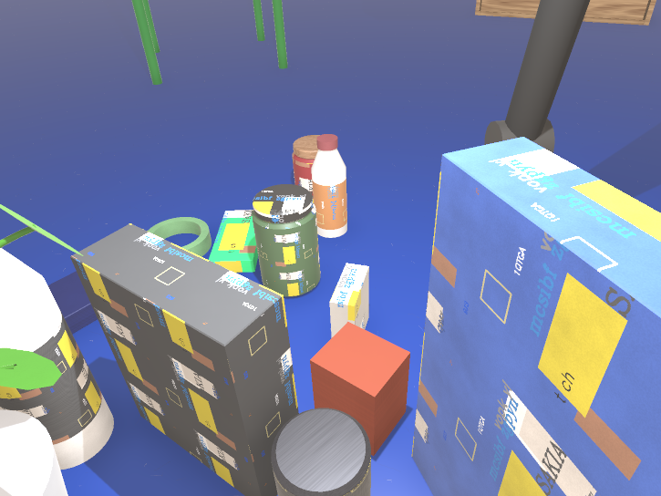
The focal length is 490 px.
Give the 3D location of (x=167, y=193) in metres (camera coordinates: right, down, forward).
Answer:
(-0.301, -0.100, 0.907)

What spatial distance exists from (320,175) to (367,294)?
0.208 meters

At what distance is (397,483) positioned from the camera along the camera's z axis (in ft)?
1.469

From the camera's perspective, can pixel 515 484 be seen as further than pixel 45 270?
No

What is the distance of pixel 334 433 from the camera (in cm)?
36.9

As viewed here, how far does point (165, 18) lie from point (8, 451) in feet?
7.469

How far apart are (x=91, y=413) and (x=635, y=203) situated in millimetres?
475

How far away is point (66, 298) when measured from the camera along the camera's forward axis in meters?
0.634

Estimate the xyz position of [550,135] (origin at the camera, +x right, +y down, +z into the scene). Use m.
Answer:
(0.241, -0.124, 0.538)

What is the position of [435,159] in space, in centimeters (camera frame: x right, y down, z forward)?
(20.9, -17.7, 97.7)

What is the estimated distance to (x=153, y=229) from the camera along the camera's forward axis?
767 millimetres

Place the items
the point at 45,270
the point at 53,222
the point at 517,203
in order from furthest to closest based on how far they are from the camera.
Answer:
the point at 53,222
the point at 45,270
the point at 517,203

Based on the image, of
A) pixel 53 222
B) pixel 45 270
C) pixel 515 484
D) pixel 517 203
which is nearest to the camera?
pixel 517 203

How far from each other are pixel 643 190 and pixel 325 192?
0.564 metres

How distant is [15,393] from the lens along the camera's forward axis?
1.331 feet

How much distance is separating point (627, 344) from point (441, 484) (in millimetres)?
276

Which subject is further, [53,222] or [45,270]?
[53,222]

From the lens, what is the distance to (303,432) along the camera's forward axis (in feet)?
1.216

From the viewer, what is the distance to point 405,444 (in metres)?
0.479

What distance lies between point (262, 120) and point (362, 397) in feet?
2.917

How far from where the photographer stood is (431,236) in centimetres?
76.1

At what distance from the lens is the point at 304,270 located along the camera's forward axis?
63.6cm
